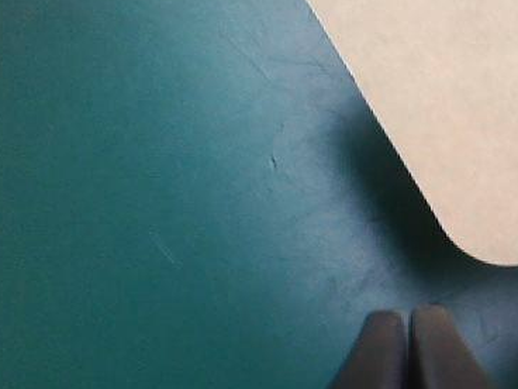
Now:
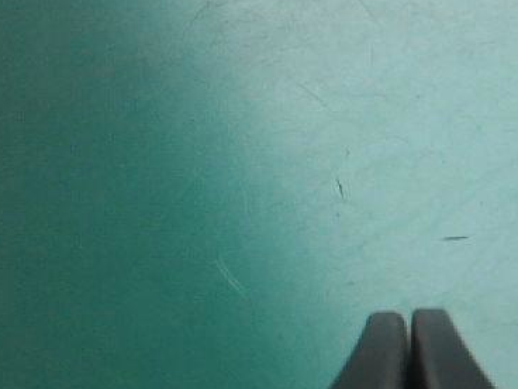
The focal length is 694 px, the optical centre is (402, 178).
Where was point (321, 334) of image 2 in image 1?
[254, 304]
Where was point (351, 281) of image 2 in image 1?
[282, 255]
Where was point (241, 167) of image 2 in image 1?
[177, 134]
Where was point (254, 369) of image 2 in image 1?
[193, 334]
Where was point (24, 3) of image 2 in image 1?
out of view
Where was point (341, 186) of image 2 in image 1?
[274, 160]
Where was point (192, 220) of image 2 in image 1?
[129, 188]
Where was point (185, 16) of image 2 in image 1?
out of view
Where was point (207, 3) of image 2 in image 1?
out of view
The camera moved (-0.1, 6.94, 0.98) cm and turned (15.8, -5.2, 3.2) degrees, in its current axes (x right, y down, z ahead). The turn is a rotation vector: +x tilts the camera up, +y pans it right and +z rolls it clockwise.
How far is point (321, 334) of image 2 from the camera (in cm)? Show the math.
In image 1: (254, 304)
Lens distortion: small
Without the rotation = (254, 304) rotated by (-15.8, 5.2, -3.2) degrees = (322, 521)
Parallax in y = 521 − 334 = 187 px
Pixels from centre = 521 − 178 = 343 px
Depth = (focal length × move down − pixels from centre × move ahead) / parallax = (694 × 6.94 − 343 × 0.98) / 187 = (4816.36 − 336.14) / 187 = 4480.22 / 187 = 24.0 cm
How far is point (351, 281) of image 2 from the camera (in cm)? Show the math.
In image 1: (282, 255)
Lens distortion: small
Without the rotation = (282, 255) rotated by (-15.8, 5.2, -3.2) degrees = (350, 464)
Parallax in y = 464 − 281 = 183 px
Pixels from centre = 464 − 178 = 286 px
Depth = (focal length × move down − pixels from centre × move ahead) / parallax = (694 × 6.94 − 286 × 0.98) / 183 = (4816.36 − 280.28) / 183 = 4536.08 / 183 = 24.8 cm
